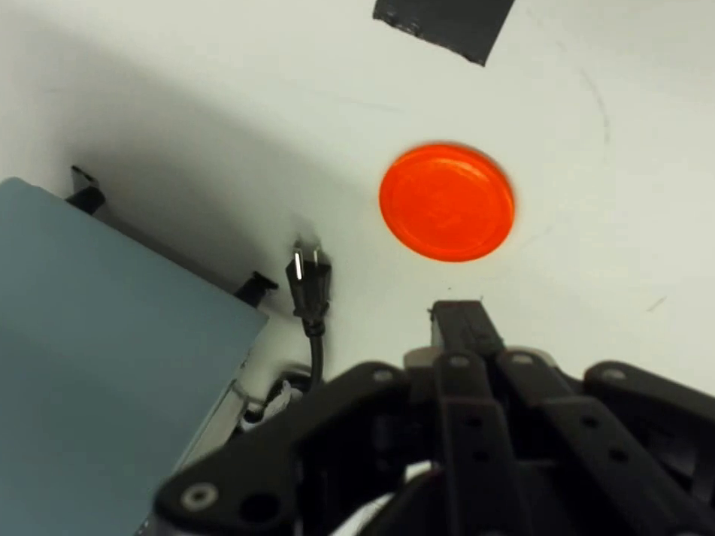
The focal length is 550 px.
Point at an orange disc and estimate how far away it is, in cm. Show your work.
Location: (447, 203)
Edges: (386, 172), (509, 233)
Span in the image = sqrt((509 - 386)**2 + (233 - 172)**2) = 137 px
Physical span ~ 6.7 cm
Depth = focal length * physical span / span in the image = 550 * 6.7 / 137 = 26.9 cm
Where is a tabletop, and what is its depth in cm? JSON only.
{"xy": [668, 212], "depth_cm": 24.0}
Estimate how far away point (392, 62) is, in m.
0.237
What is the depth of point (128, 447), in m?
0.249
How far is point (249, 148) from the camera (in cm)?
29.3
